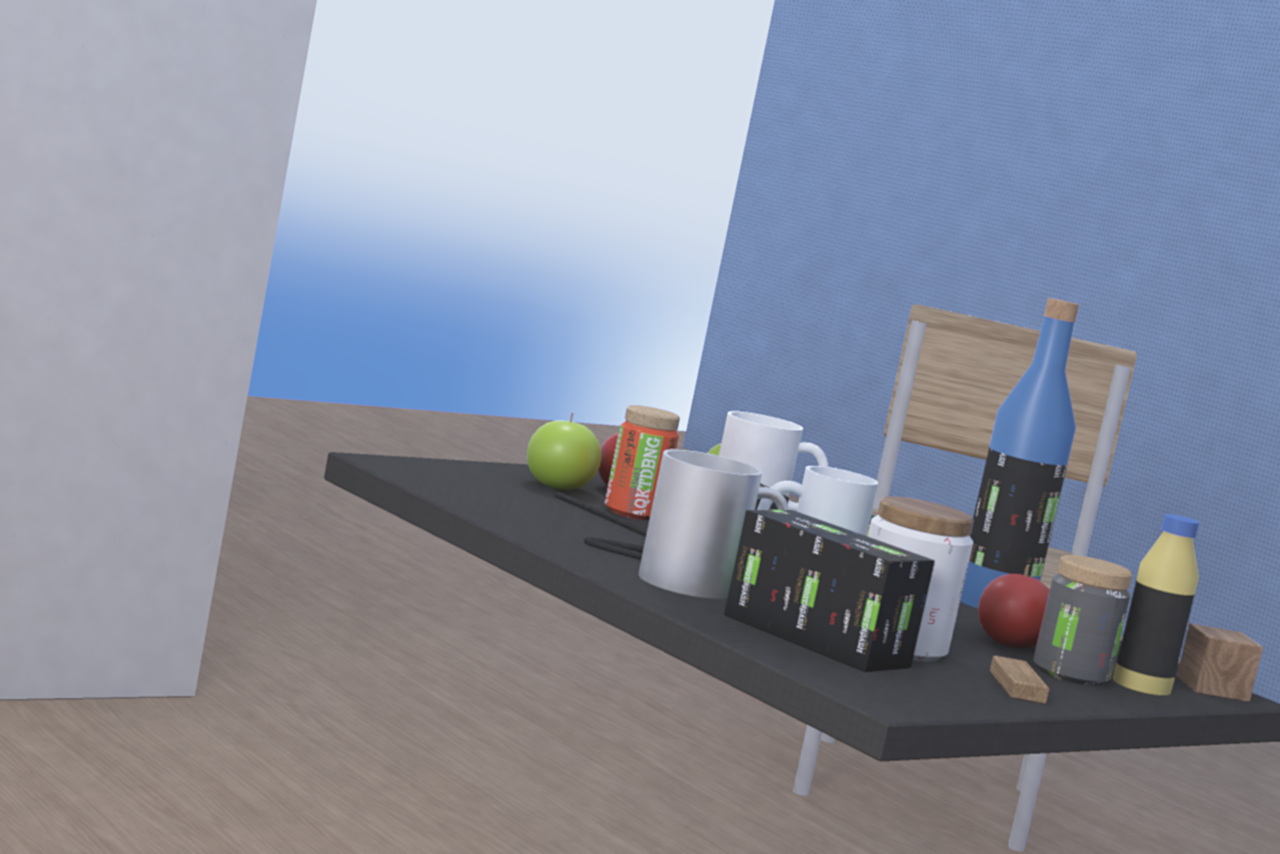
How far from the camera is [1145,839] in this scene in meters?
4.006

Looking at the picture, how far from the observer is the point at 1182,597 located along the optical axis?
1.887 metres

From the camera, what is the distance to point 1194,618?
221.00 inches

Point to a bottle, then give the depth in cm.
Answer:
(1025, 464), 208.7 cm

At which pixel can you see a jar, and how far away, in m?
(640, 459), 2.199 m

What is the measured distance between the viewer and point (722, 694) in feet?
14.486

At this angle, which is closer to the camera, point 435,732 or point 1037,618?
point 1037,618

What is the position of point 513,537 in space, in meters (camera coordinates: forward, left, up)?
(2.008, 0.115, -0.100)

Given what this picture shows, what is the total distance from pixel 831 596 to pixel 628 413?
18.77 inches

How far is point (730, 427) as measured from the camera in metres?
2.292

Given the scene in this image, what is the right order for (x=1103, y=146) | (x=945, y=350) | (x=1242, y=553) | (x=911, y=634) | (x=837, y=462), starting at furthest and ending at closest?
1. (x=837, y=462)
2. (x=1103, y=146)
3. (x=1242, y=553)
4. (x=945, y=350)
5. (x=911, y=634)

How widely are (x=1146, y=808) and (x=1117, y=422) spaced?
2.479 feet

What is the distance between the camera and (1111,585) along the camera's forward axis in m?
1.863

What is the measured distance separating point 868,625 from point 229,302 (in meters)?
2.027

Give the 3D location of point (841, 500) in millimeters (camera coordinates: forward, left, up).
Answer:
(1995, -182, -66)

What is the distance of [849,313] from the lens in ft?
22.461

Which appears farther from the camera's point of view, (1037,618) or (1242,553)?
(1242,553)

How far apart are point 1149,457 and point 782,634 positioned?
4.144m

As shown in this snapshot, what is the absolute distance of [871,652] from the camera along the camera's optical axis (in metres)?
1.764
